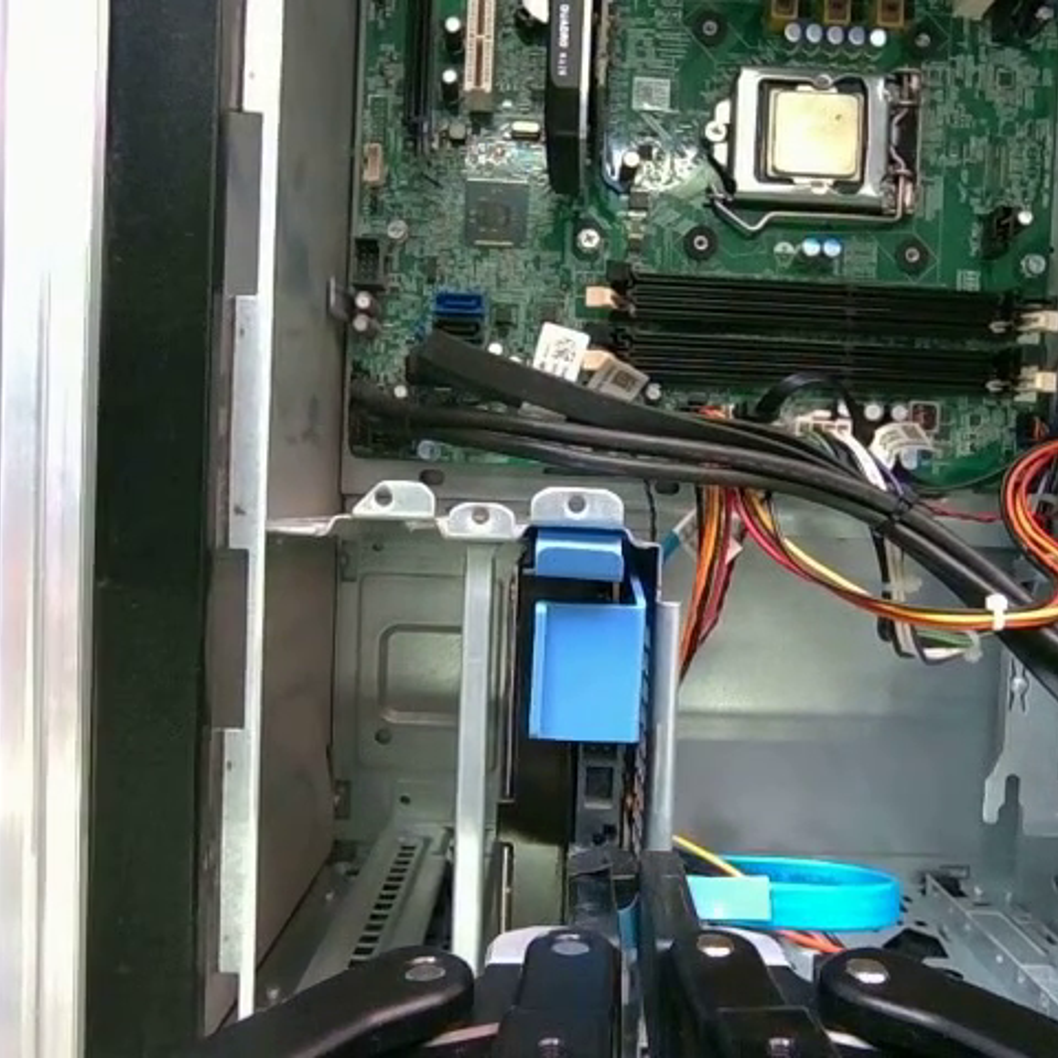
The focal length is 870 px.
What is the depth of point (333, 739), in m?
0.315
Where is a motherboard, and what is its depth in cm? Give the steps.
Location: (677, 203)
Edge pixels: (355, 223), (1050, 242)
Apparent size = √((1050 − 355)² + (242 − 223)²) = 695 px
Physical size ≈ 24.5 cm
Distance from the camera = focal length × physical size / apparent size = 870 × 24.5 / 695 = 30.7 cm
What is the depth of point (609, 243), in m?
0.303
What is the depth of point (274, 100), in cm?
15.2
